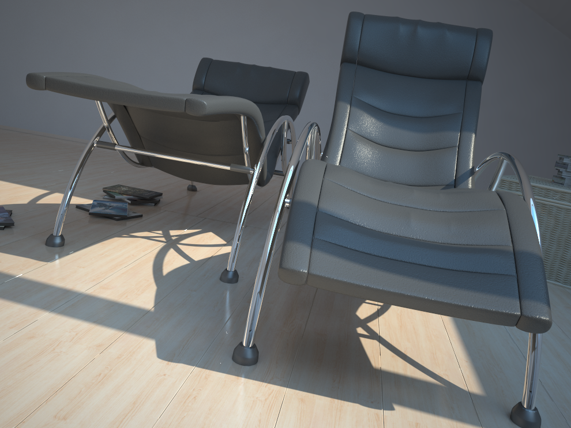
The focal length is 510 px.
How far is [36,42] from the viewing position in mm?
5417

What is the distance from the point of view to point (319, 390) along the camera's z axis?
1341 millimetres

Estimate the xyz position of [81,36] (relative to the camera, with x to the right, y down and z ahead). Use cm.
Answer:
(-213, -185, 533)

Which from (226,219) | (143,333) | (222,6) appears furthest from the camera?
(222,6)

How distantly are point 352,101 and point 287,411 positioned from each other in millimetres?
1660

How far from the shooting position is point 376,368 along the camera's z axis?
1.51 meters

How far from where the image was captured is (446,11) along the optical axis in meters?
4.74

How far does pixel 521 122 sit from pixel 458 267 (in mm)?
4086

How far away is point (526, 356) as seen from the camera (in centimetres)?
176

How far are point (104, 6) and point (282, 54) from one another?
6.32 ft

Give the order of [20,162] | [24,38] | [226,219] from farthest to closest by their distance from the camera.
[24,38], [20,162], [226,219]

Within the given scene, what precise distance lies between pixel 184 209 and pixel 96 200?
522 mm

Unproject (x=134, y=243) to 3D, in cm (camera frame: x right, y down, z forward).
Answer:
(-69, 13, 233)

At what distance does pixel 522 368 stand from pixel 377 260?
0.78 metres

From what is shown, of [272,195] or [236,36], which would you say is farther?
[236,36]

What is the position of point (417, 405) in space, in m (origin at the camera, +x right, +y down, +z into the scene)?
(0.35, 0.50, 1.35)

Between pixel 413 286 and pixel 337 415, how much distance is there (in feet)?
1.21

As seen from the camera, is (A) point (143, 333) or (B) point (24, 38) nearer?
(A) point (143, 333)

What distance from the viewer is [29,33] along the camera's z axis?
5412mm

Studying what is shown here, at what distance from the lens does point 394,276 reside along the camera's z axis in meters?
1.22

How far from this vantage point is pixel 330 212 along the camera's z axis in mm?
1405

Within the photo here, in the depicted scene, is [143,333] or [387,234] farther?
[143,333]

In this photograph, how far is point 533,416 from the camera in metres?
1.32
